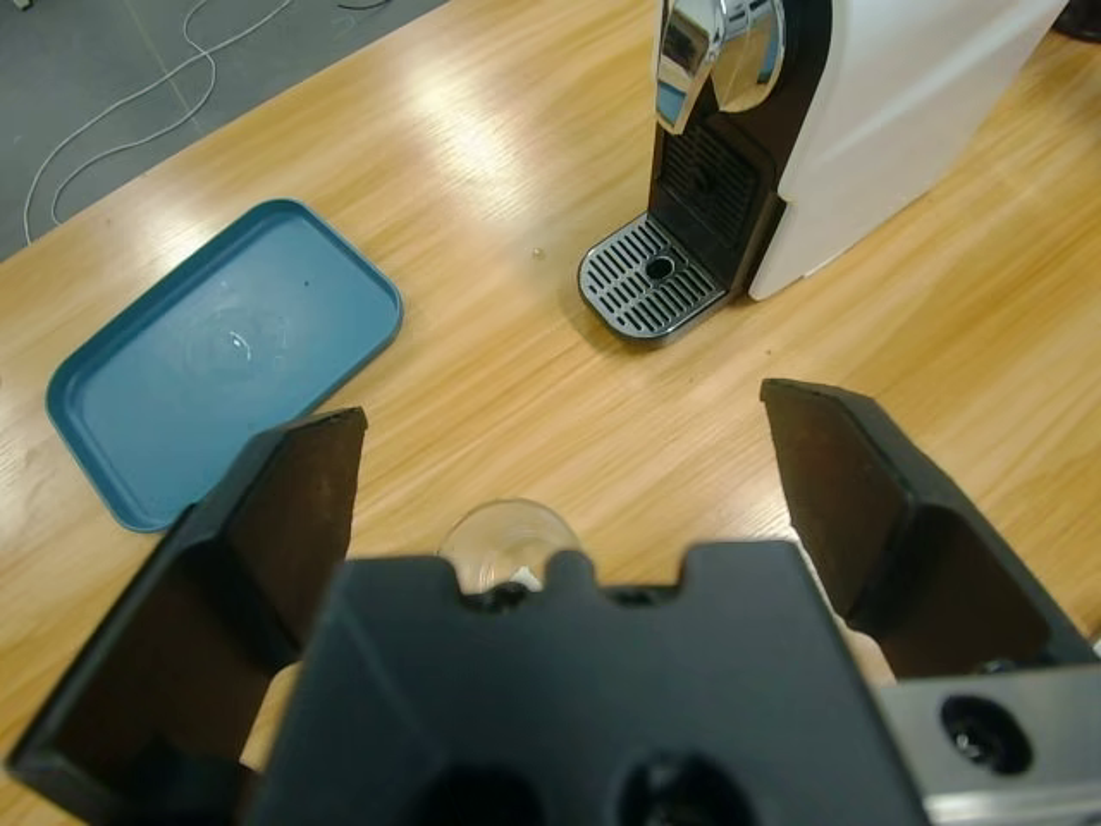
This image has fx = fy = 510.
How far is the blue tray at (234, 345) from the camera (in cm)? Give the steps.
Real size ≈ 24.1 cm
Opposite edges: (84, 467), (353, 249)
Apparent size = √((353 - 84)² + (467 - 249)²) = 346 px
Distance from the camera = focal length · real size / apparent size = 510 · 24.1 / 346 = 35.5 cm
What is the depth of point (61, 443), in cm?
36.0
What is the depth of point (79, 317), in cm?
39.1
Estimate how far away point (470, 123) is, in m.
0.424
